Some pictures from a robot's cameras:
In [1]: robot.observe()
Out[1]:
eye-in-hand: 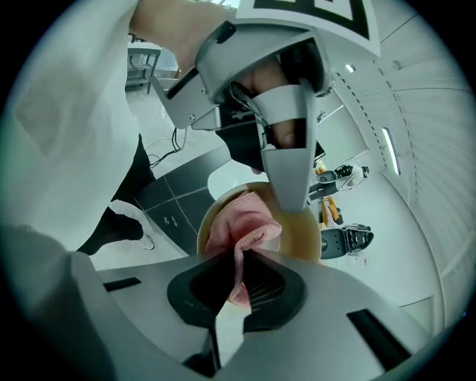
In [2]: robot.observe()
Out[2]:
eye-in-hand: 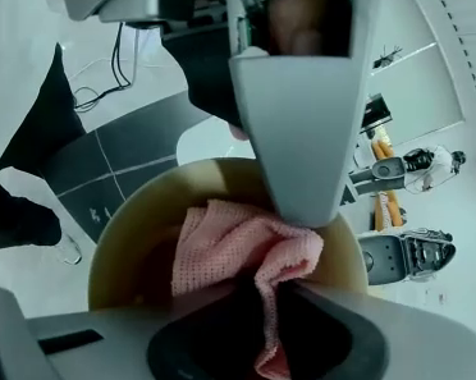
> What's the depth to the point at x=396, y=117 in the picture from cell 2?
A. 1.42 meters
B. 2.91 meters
B. 2.91 meters
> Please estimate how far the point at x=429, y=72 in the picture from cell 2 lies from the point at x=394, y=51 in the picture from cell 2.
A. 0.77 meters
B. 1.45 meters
A. 0.77 meters
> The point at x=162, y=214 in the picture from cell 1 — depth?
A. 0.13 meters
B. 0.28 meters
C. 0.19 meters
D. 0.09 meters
B. 0.28 meters
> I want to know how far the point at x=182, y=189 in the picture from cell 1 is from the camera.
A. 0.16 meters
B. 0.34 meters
B. 0.34 meters
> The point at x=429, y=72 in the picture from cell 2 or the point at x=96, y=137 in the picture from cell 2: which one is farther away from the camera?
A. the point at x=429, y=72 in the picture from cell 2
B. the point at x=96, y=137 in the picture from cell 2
A. the point at x=429, y=72 in the picture from cell 2
